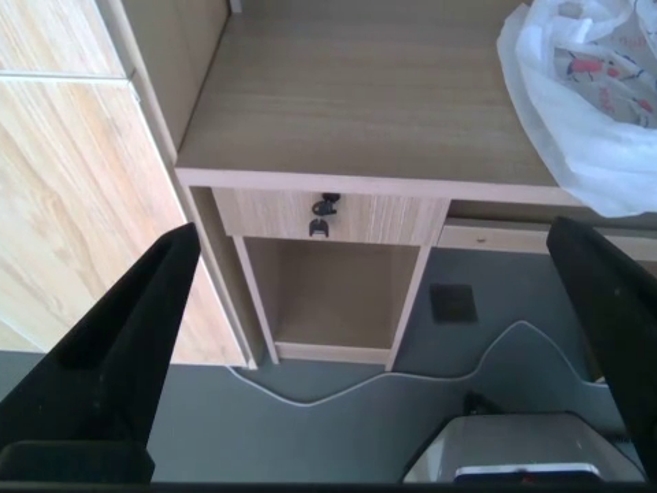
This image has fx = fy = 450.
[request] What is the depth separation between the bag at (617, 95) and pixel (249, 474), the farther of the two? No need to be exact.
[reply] About 402 mm
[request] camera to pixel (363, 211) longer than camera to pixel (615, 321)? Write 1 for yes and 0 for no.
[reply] 1
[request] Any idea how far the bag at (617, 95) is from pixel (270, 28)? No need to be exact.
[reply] About 466 mm
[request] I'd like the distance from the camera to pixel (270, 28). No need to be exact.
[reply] About 637 mm
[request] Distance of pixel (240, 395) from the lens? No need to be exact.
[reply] About 1039 mm
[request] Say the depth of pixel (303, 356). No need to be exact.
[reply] About 1047 mm
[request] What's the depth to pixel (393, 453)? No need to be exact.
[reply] About 952 mm
